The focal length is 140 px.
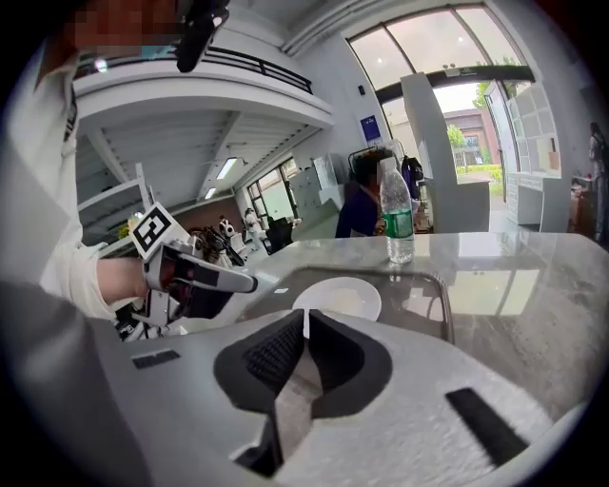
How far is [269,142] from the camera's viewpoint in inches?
128.65

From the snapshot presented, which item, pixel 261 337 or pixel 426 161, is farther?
pixel 426 161

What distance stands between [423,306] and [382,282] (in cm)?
9.6

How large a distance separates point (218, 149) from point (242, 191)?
263.6 cm

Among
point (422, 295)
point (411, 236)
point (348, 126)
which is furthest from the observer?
point (348, 126)

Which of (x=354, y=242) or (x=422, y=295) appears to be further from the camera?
(x=354, y=242)

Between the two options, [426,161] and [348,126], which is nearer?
[426,161]

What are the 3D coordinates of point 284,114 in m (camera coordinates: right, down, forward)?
(-0.374, -2.033, 1.925)

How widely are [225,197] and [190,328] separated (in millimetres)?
5551

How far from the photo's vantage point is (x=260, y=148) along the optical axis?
3459mm

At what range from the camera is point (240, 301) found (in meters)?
0.346

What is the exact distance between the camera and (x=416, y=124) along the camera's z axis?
1101mm

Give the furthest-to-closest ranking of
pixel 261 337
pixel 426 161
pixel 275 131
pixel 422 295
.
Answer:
pixel 275 131 > pixel 426 161 > pixel 422 295 > pixel 261 337

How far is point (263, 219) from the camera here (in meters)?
4.931

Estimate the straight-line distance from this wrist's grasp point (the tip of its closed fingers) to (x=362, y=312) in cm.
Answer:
16.1

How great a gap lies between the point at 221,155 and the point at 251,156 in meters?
1.122

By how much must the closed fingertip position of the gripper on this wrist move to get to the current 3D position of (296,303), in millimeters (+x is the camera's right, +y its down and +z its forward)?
(-13, 76, 156)

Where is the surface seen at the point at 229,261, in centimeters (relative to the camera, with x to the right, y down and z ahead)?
(-127.2, 39.3, 218.7)

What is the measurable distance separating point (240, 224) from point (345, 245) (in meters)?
5.258

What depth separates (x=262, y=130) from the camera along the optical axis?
2.627 m

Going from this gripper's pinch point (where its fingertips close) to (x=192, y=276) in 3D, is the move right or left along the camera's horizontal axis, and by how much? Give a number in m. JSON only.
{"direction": "left", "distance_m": 0.137}

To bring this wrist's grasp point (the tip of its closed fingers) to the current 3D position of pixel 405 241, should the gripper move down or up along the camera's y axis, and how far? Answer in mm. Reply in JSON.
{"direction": "up", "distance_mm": 45}

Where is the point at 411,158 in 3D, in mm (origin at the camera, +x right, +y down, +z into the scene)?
(1766, -1334, 1913)

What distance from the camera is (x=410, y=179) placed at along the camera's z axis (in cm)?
201.3

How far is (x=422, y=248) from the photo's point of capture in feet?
1.040

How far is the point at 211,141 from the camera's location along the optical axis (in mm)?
2212

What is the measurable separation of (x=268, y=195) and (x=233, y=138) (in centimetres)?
242.0
